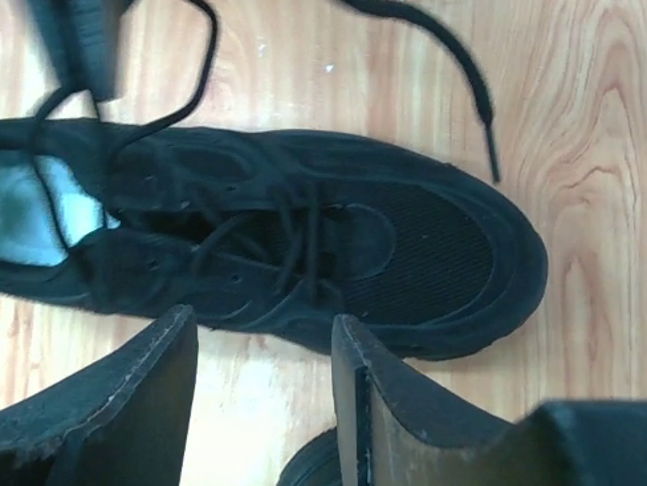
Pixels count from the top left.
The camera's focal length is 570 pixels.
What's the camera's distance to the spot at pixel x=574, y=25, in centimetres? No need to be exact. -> 29 centimetres
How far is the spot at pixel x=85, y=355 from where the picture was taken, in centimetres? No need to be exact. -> 31 centimetres
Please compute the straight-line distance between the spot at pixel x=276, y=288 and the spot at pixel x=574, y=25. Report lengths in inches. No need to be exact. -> 8 inches
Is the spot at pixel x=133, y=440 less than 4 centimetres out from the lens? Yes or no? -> No
